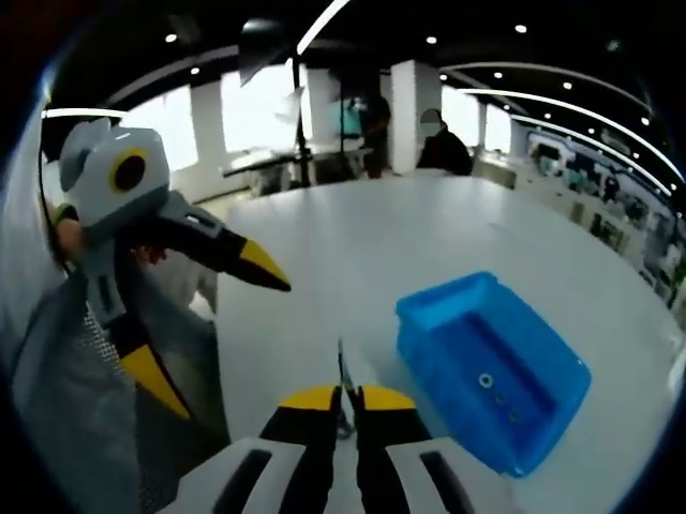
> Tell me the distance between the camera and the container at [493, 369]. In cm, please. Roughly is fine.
It's about 17 cm away.
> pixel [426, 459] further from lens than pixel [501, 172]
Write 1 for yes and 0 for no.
0
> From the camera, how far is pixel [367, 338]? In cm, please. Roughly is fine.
That's 22 cm.
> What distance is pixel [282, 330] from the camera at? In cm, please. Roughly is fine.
Pixel [282, 330] sits about 23 cm away.
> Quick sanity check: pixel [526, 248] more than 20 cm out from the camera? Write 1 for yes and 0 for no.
1
